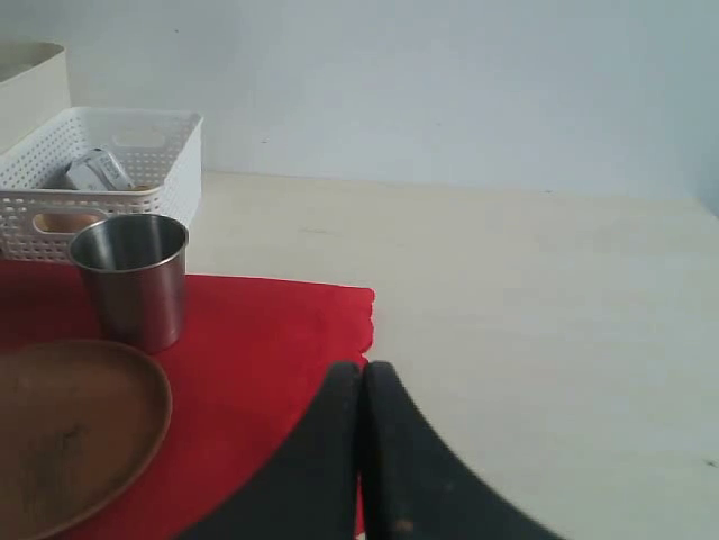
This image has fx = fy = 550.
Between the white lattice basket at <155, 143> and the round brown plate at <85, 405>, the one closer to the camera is the round brown plate.
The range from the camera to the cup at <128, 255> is 41.7 centimeters.
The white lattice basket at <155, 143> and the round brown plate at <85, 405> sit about 35.8 centimeters from each other.
